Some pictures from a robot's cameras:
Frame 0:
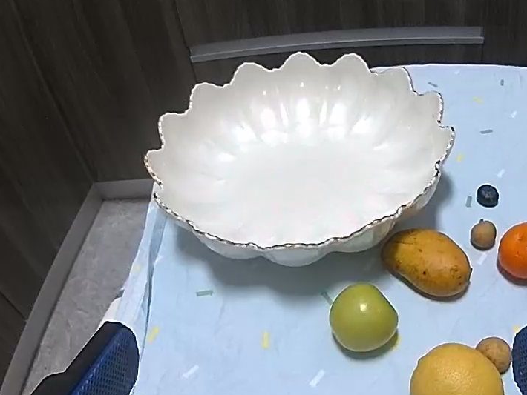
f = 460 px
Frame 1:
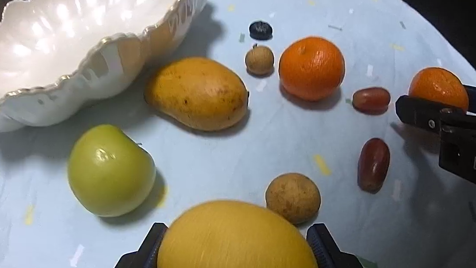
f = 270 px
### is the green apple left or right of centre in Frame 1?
Left

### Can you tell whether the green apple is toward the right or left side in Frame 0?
Right

